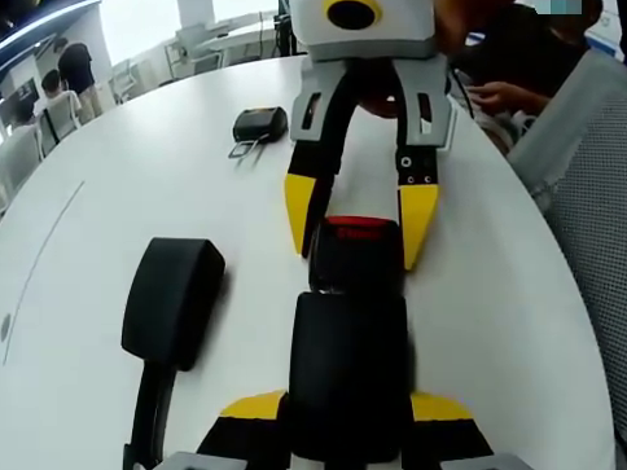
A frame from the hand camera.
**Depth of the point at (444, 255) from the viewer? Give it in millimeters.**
~158 millimeters.

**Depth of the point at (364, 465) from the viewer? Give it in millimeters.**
~86 millimeters.

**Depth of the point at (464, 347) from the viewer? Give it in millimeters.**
~119 millimeters.

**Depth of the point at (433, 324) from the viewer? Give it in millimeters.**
~130 millimeters.

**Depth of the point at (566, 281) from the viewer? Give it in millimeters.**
~132 millimeters.

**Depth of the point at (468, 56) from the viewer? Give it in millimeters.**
~710 millimeters.

